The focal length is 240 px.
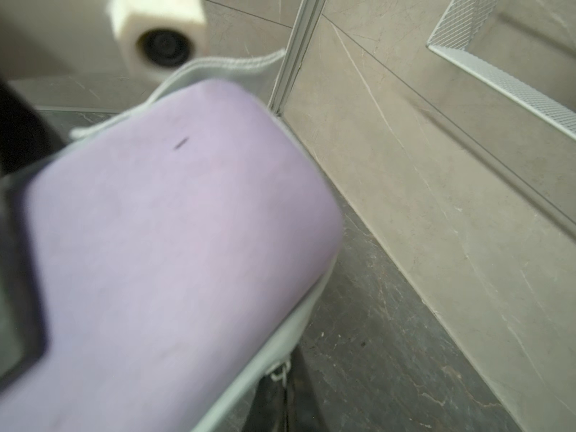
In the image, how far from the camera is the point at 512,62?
0.32m

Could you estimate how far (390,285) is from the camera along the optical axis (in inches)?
16.88

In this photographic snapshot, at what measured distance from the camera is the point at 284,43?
56.8cm

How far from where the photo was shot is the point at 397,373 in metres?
0.34

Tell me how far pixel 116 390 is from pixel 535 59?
48.4 centimetres

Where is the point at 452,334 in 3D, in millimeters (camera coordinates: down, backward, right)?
(193, -417, 286)

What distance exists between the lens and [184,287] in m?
0.06

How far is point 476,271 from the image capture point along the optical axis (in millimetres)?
387

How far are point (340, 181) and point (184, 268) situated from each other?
1.735 ft

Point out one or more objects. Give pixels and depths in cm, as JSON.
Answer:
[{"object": "lilac shell", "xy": [165, 239], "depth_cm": 6.4}]

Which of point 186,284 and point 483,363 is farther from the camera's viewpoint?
point 483,363

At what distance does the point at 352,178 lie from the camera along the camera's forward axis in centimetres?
53.9

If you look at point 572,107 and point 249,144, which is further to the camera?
point 572,107

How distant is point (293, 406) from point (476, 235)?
43.3cm

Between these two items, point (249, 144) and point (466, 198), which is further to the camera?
point (466, 198)

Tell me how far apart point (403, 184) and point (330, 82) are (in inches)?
10.78

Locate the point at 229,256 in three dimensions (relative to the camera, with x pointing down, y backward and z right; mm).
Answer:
(10, -64, -15)

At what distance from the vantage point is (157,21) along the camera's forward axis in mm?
82
